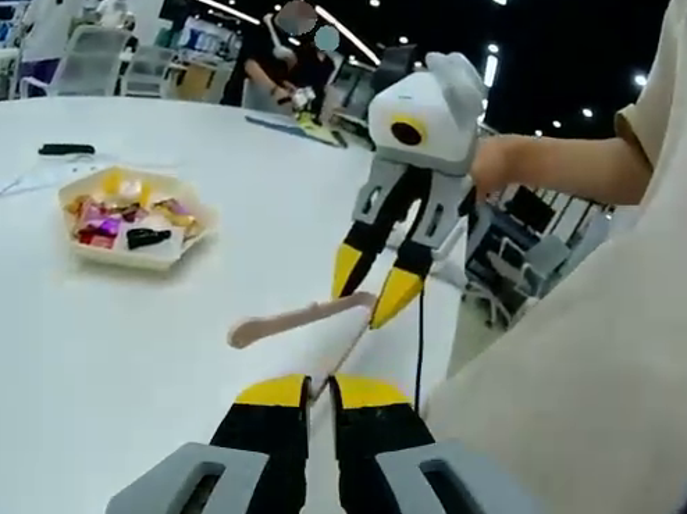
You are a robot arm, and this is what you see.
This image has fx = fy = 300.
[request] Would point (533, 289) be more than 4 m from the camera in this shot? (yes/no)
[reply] No.
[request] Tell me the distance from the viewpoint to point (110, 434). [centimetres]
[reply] 12.9 cm.
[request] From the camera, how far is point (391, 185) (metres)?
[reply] 0.230 m.
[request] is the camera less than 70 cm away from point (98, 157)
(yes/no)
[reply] Yes.
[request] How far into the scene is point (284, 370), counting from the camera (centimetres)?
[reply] 26.3 cm.
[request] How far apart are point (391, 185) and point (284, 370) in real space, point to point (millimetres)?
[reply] 193 mm.
